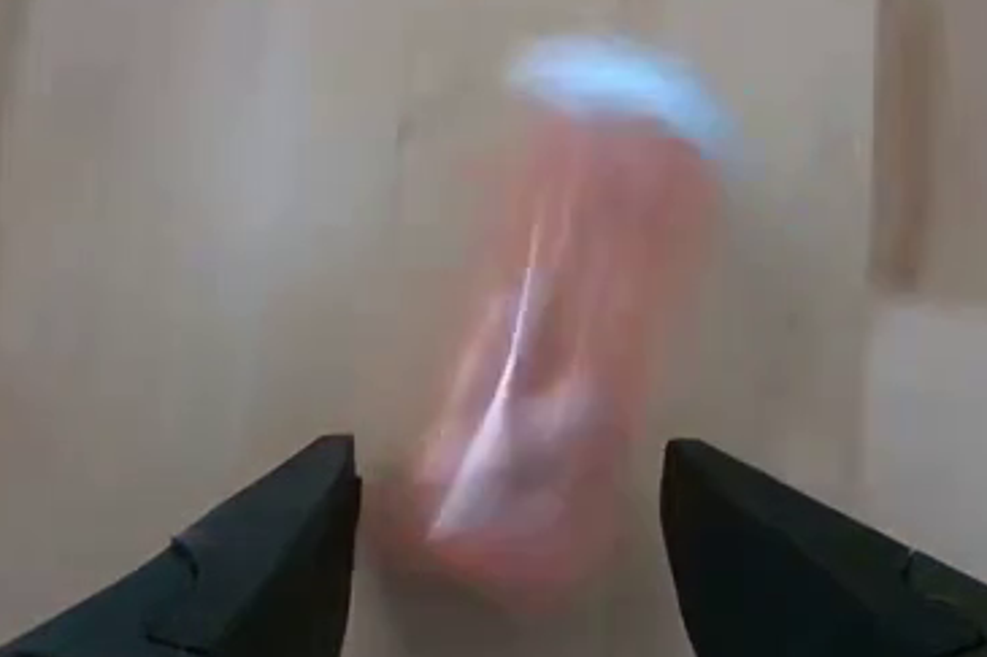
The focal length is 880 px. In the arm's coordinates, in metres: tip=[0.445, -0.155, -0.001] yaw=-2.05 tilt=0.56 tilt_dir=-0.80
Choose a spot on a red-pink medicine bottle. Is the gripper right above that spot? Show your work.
Red-pink medicine bottle: pixel (539, 350)
Going straight down, the gripper lands at: (509, 482)
Offset right in the picture: about 0.005 m
Offset up in the picture: about 0.018 m
Picture right, in the arm's axes = (cos(yaw), sin(yaw)) = (cos(-2.05), sin(-2.05)) = (-0.461, -0.887)
Picture up, in the arm's axes = (-sin(yaw), cos(yaw)) = (0.887, -0.461)
Move = offset right * picture right + offset up * picture up = 0.005 * (-0.461, -0.887) + 0.018 * (0.887, -0.461) = (0.014, -0.013) m
Goal = tip + move = (0.445, -0.155) + (0.014, -0.013) = (0.459, -0.168) m
Distance to move = sqrt(0.014^2 + (-0.013)^2) = 0.019 m
Lined up (within 0.02 m)? 0.019 < 0.02, so yes
